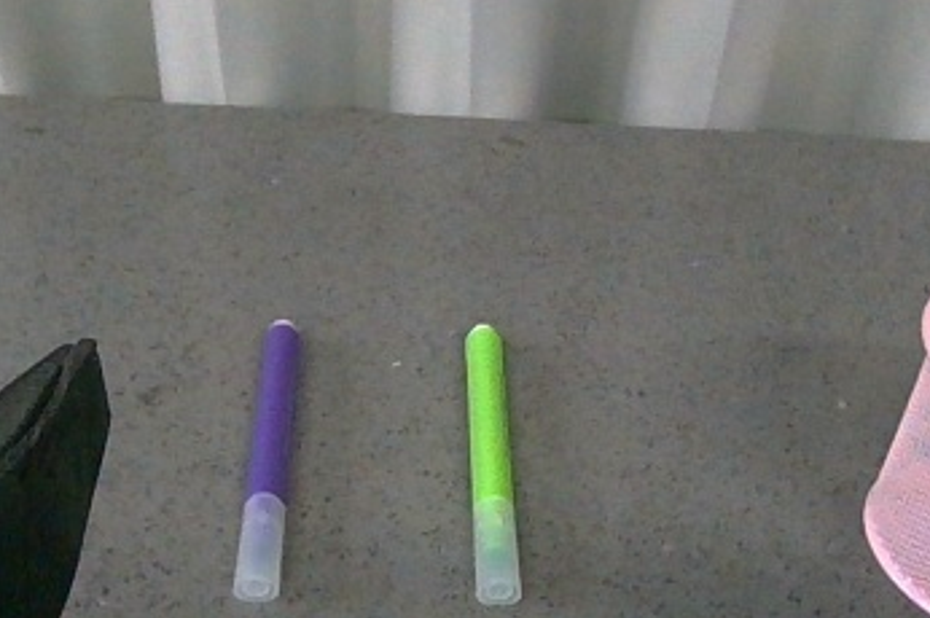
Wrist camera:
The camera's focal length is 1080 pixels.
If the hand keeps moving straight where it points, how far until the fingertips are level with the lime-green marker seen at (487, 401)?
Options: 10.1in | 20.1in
10.1in
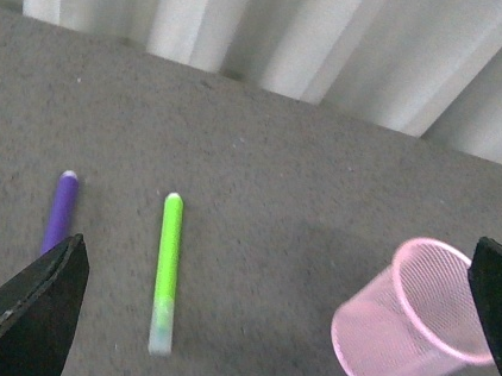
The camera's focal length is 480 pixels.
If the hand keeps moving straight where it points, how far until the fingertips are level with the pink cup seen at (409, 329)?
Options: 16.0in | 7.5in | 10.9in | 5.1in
5.1in
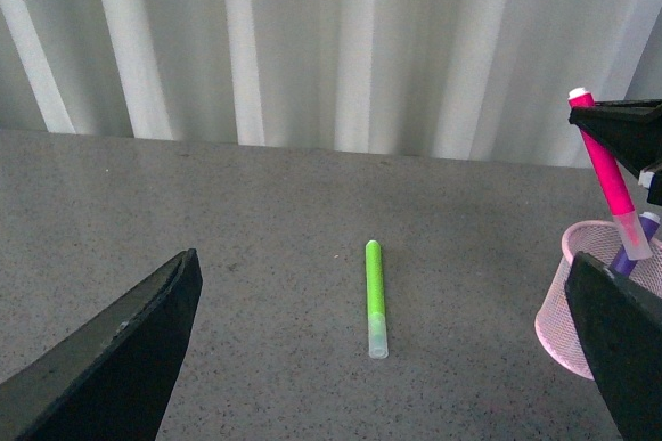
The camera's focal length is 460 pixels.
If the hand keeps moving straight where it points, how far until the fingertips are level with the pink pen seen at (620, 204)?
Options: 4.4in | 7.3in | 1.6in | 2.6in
7.3in
